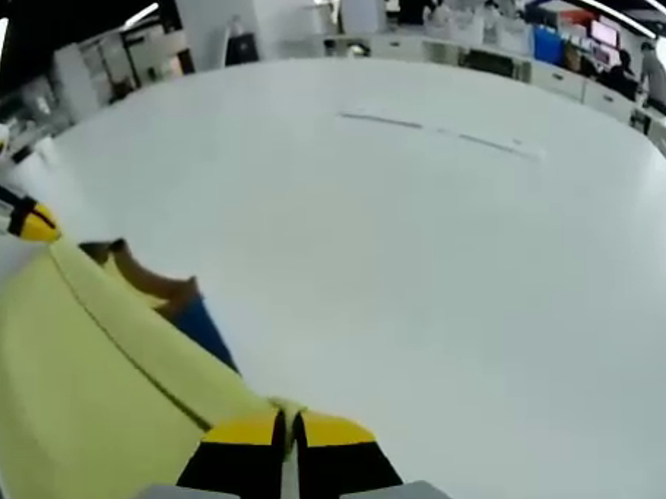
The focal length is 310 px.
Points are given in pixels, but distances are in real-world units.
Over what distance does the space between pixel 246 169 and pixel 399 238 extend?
0.191m

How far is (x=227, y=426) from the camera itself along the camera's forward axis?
82mm

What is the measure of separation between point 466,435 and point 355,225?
0.162 metres

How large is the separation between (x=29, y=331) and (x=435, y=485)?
12.10 inches

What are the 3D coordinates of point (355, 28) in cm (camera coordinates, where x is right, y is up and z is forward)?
(23.7, 169.6, 193.8)

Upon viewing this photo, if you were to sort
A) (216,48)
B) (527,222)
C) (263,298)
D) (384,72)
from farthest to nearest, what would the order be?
(216,48) > (384,72) > (527,222) > (263,298)

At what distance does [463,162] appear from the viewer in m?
0.302

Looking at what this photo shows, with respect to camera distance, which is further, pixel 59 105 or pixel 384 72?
pixel 59 105

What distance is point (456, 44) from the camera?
1.692 meters

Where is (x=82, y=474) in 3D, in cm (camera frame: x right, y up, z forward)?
(-12.3, -11.4, 8.6)

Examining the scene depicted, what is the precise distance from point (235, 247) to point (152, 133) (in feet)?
1.585

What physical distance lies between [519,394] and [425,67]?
87.0cm

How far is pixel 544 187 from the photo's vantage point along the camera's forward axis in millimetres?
266

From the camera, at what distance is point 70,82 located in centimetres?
321.8

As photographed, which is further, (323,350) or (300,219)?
(300,219)

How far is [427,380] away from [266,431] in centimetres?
8.9

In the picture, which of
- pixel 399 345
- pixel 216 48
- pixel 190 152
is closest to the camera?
pixel 399 345

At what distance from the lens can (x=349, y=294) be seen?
184 mm

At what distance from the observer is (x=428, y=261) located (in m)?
0.199

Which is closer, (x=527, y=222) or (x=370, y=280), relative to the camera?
(x=370, y=280)

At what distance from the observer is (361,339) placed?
0.160 meters

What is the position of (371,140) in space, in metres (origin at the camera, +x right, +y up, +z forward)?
(0.048, 0.129, 0.351)

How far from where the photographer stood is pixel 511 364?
13.9 centimetres
